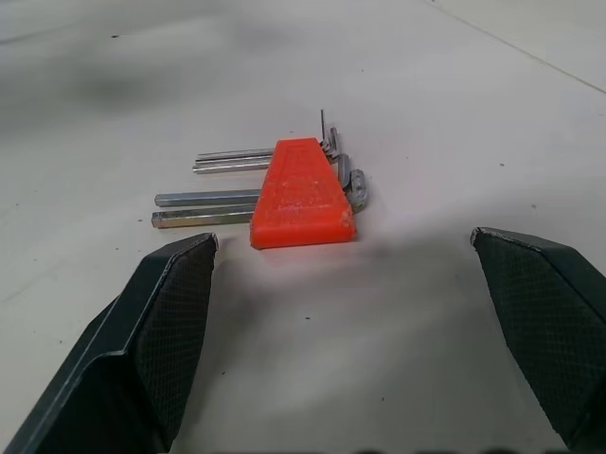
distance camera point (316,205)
Around 0.103 m.
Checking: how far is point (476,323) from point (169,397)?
Close to 0.070 m.
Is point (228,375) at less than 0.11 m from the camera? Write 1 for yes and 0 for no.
1
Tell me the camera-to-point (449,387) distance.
0.080 m.
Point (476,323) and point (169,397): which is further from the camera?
Point (476,323), I'd say.
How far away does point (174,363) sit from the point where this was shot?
I'd say 0.071 m.
